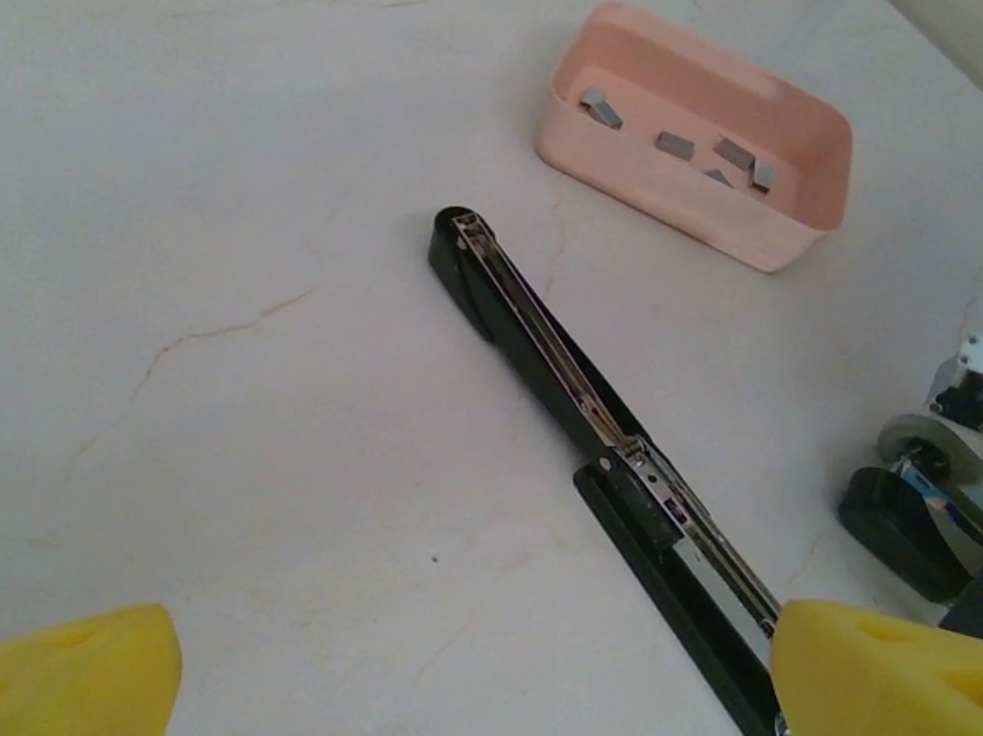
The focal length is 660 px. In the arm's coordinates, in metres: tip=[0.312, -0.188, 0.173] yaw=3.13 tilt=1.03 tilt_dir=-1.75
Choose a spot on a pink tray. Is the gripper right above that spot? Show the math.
Pink tray: pixel (668, 80)
Spot straight below the gripper: (360, 731)
Gap right in the picture ≈ 0.174 m
Gap up in the picture ≈ 0.388 m
Picture right, in the arm's axes = (cos(yaw), sin(yaw)) = (cos(3.13), sin(3.13)) = (-1.000, 0.012)
Picture up, in the arm's axes = (-sin(yaw), cos(yaw)) = (-0.012, -1.000)
Move = gap right × picture right + gap up × picture up = 0.174 × (-1.000, 0.012) + 0.388 × (-0.012, -1.000) = (-0.179, -0.386) m
Target = tip + move = (0.312, -0.188) + (-0.179, -0.386) = (0.133, -0.574) m
Length of the move = √((-0.179)² + (-0.386)²) = 0.425 m
Lined up (within 0.02 m)? 0.425 ≥ 0.02, so no
